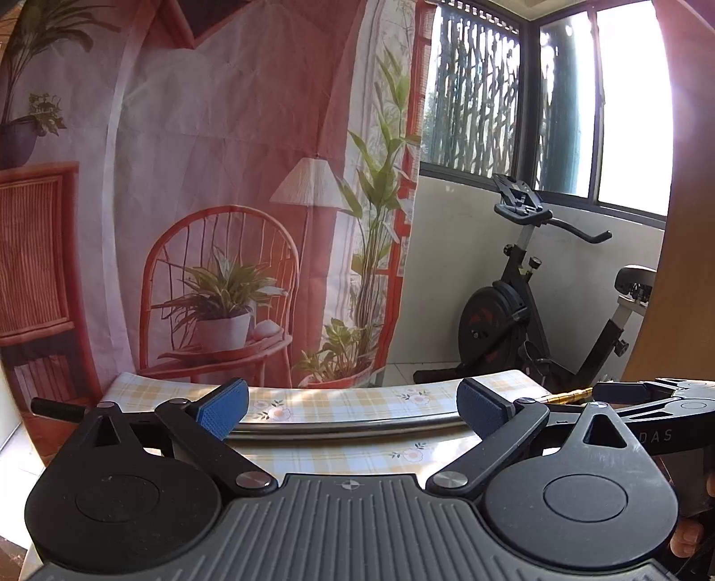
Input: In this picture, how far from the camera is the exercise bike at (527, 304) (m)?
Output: about 1.196 metres
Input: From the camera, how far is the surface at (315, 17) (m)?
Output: about 0.597 metres
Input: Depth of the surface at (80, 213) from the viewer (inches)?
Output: about 16.4 inches
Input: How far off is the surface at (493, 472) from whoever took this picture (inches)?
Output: about 2.5 inches
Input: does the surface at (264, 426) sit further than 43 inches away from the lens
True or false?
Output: false
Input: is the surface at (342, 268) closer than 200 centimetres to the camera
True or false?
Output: true
